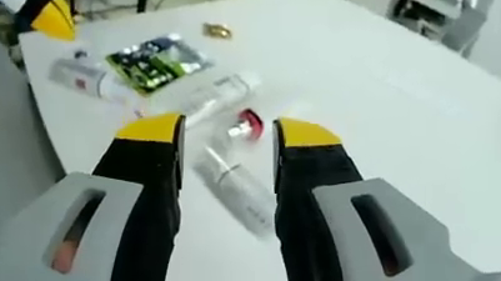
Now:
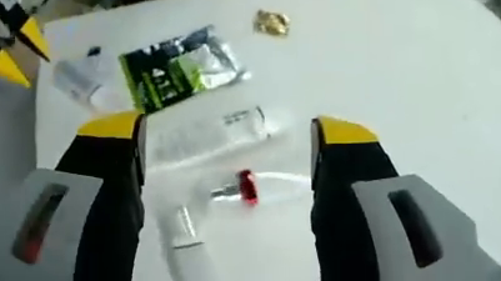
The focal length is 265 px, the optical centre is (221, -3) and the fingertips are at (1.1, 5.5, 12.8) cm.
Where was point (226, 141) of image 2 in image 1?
[222, 96]
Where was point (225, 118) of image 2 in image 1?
[214, 82]
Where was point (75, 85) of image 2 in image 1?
[81, 74]
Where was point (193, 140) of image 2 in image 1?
[197, 99]
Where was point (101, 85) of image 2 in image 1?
[106, 73]
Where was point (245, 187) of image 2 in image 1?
[251, 121]
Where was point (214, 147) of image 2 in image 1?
[215, 102]
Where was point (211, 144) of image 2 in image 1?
[212, 99]
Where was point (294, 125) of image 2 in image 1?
[262, 83]
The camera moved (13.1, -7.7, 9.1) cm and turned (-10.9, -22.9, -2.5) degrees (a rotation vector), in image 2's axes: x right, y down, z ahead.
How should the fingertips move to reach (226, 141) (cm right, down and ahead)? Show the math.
Match in image 1: (222, 96)
Lens distortion: large, but it mostly cancels out here
With the camera's turn undone = (222, 96) rotated by (10.9, 22.9, 2.5) degrees = (328, 49)
Parallax in x = 328 - 226 = 102 px
Pixels from centre = 328 - 221 = 107 px
Depth = (focal length * move right - pixels from centre * move ahead) / parallax = (265 * 13.1 - 107 * 9.1) / 102 = (3471.5 - 973.7) / 102 = 2497.8 / 102 = 24.5 cm
Right of the camera ~ 0.5 cm
Down from the camera ~ 15.0 cm
From the fingertips = (right, down, depth) - fingertips = (0.5, 15.0, 24.5) - (1.1, 5.5, 12.8) = (-0.6, 9.5, 11.7) cm
If I closed now, would that point be between the fingertips? no
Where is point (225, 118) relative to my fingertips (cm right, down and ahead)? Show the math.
Match in image 1: (214, 82)
Lens distortion: small
With the camera's turn undone = (214, 82) rotated by (10.9, 22.9, 2.5) degrees = (320, 34)
Parallax in x = 320 - 225 = 95 px
Pixels from centre = 320 - 221 = 99 px
Depth = (focal length * move right - pixels from centre * move ahead) / parallax = (265 * 13.1 - 99 * 9.1) / 95 = (3471.5 - 900.9) / 95 = 2570.6 / 95 = 27.1 cm
Right of the camera ~ 0.4 cm
Down from the camera ~ 13.3 cm
From the fingertips = (right, down, depth) - fingertips = (0.4, 13.3, 27.1) - (1.1, 5.5, 12.8) = (-0.7, 7.8, 14.3) cm
If I closed now, would that point be between the fingertips? no
